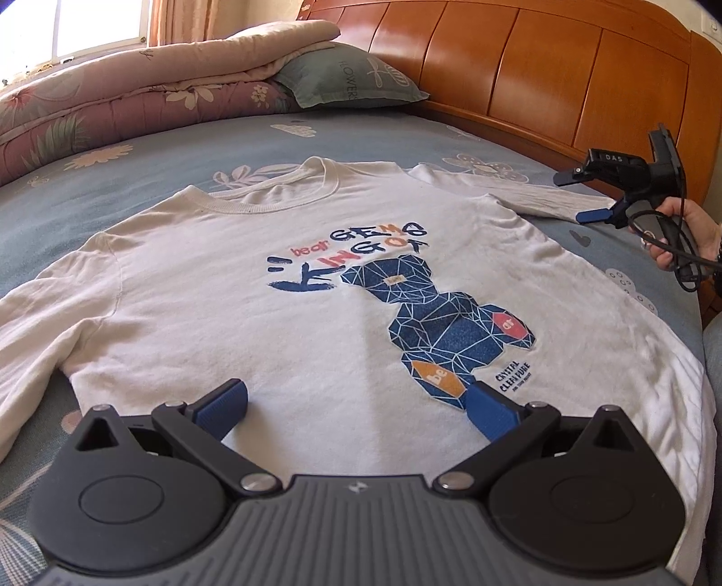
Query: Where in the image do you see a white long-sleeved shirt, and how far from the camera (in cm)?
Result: (280, 316), 19.1 cm
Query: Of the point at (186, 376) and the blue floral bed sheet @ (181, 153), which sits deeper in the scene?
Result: the blue floral bed sheet @ (181, 153)
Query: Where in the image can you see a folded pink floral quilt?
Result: (136, 104)
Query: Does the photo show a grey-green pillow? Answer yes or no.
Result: yes
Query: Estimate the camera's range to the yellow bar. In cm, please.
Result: not in view
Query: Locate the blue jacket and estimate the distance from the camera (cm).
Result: blue jacket not found
